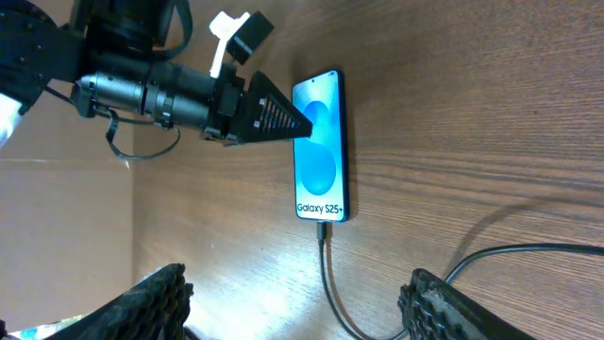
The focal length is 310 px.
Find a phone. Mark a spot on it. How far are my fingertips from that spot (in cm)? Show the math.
Where the fingertips would meet: at (298, 281), depth ≈ 9.5 cm
Phone: at (317, 93), depth ≈ 33.4 cm
Ahead = object depth - fingertip depth = 33.4 - 9.5 = 23.9 cm
Right of the fingertips ≈ 2.0 cm
Down from the fingertips ≈ -11.6 cm
Straight-line distance = √(ahead² + right² + down²) = √(23.9² + 2.0² + (-11.6)²) = 26.6 cm
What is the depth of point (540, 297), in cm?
20.1
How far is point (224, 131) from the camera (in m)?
0.276
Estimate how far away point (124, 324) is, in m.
0.062
